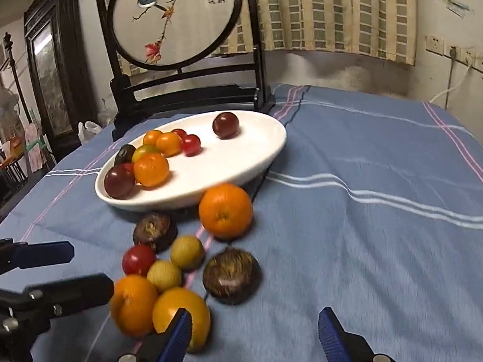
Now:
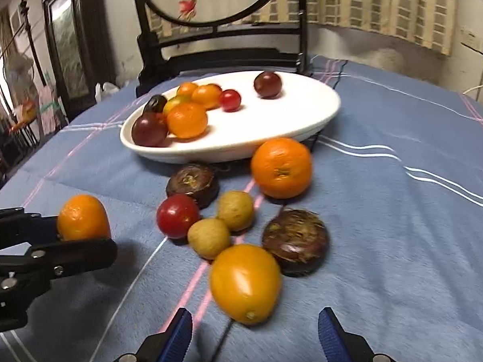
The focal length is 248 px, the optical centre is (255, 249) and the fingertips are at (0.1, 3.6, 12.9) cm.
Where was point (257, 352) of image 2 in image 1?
out of view
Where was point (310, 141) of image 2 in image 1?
[259, 179]
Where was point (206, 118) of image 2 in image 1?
[167, 166]
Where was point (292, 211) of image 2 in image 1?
[230, 249]
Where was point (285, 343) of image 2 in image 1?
out of view
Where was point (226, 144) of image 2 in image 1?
[181, 192]
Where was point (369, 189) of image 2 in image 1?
[309, 219]
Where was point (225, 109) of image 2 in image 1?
[186, 154]
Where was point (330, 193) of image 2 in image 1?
[272, 228]
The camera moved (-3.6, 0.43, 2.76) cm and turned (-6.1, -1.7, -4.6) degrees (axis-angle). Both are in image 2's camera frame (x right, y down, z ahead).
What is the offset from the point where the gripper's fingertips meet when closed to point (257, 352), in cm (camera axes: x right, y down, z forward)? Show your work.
Match in image 1: out of view, so can't triangulate
Estimated depth ≈ 12.1 cm
Right of the camera ≈ 0.1 cm
Down from the camera ≈ 5.4 cm
From the fingertips = (right, down, depth) - fingertips = (0.1, 5.4, 12.1) - (0.1, 3.6, 12.9) = (0.0, 1.8, -0.8) cm
Between the fingers? maybe
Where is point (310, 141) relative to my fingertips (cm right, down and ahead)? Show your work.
Match in image 1: (259, 179)
Lens distortion: too large to triangulate
Estimated depth ≈ 22.9 cm
Right of the camera ≈ 5.5 cm
Down from the camera ≈ -10.9 cm
From the fingertips = (right, down, depth) - fingertips = (5.5, -10.9, 22.9) - (0.1, 3.6, 12.9) = (5.4, -14.5, 10.0) cm
Between the fingers? no
